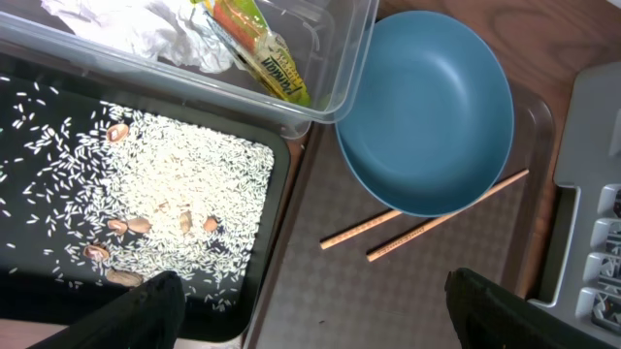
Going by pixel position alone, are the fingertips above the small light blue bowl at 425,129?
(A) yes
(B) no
(B)
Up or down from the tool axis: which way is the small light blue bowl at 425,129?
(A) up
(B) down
(B)
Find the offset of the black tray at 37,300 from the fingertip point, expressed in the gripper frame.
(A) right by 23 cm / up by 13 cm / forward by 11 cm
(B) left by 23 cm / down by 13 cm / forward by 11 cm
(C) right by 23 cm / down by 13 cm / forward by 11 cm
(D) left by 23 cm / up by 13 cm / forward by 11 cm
(B)
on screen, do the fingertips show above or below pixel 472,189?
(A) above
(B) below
(B)
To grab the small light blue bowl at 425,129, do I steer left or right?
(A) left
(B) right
(B)
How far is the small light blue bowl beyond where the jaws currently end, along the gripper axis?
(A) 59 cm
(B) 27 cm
(B)
